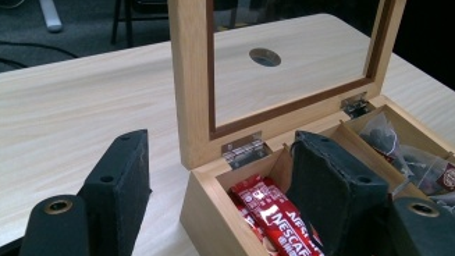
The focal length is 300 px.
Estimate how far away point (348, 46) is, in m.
0.267
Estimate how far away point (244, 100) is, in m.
0.222
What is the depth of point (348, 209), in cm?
7.3
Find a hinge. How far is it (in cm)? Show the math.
Position in the image: (244, 150)
Edge pixels: (240, 140), (248, 163)
Apparent span = sqrt((248 - 240)^2 + (163 - 140)^2) = 24 px
Actual span ≈ 1.9 cm
Distance = focal length * actual span / apparent span = 300 * 1.9 / 24 = 23.8 cm
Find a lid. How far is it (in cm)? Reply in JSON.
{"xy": [304, 59], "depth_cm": 24.1}
